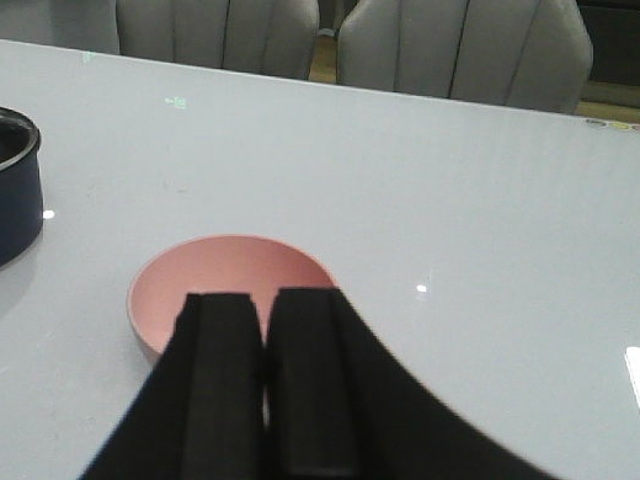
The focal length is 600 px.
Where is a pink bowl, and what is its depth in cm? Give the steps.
Position in the image: (255, 265)
Endpoints: (129, 312), (319, 263)
Size in the image = sqrt((319 - 129)^2 + (312 - 263)^2) = 196 px
Real size: about 13.6 cm
Distance = focal length * real size / size in the image = 600 * 13.6 / 196 = 41.6 cm
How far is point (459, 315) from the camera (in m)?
0.466
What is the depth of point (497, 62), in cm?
123.2
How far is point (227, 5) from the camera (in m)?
1.425
